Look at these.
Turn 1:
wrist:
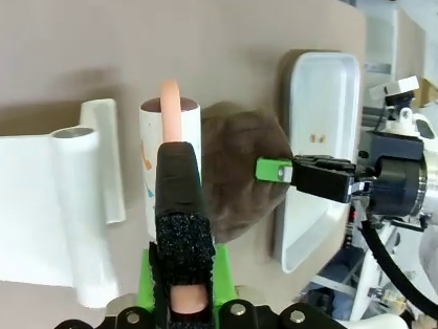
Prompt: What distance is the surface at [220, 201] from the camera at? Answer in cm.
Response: 41.3 cm

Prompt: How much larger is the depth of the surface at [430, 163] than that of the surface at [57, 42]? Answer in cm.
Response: 9.4 cm

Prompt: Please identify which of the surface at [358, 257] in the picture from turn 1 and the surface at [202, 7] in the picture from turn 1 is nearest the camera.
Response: the surface at [202, 7] in the picture from turn 1

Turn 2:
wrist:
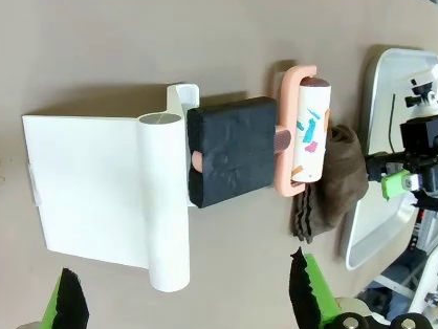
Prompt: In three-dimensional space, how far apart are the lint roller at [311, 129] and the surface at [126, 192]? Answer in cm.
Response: 21.2 cm

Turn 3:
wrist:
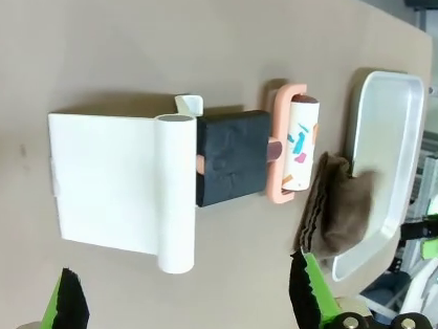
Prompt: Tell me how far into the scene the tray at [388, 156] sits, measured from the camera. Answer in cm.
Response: 71.4 cm

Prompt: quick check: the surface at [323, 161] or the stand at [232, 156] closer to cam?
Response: the stand at [232, 156]

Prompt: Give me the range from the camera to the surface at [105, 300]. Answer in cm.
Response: 33.4 cm

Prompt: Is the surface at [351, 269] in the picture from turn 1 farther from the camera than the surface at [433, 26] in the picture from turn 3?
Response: no

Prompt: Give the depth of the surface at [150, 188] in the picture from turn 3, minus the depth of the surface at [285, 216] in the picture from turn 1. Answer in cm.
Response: -34.2 cm

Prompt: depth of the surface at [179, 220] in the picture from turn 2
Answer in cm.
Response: 21.2 cm

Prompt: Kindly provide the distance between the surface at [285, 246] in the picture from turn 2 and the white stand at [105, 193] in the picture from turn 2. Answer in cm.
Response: 30.9 cm

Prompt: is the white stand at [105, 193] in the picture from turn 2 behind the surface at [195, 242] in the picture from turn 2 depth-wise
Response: no

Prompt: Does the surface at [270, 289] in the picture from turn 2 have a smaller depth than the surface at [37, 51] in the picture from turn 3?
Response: no

